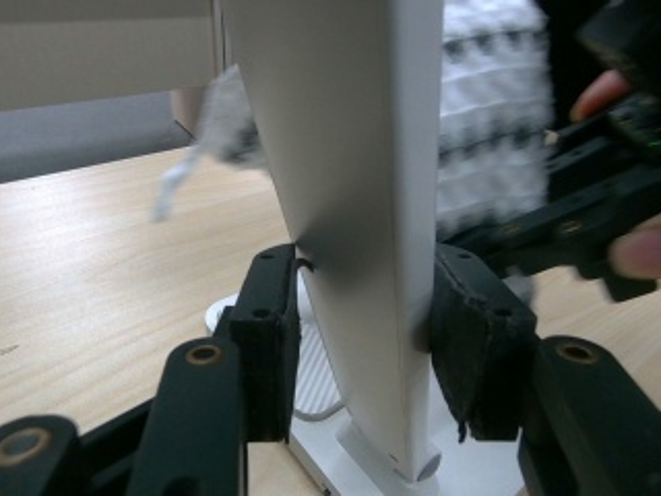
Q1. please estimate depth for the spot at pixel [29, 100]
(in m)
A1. 1.320 m

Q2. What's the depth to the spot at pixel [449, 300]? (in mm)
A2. 85 mm

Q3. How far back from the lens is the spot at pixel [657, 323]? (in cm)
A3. 30.3 cm

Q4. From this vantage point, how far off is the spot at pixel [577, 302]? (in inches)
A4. 12.3 in

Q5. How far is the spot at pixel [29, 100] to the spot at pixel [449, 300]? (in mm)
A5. 1605 mm

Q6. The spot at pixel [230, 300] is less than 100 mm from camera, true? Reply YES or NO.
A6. NO

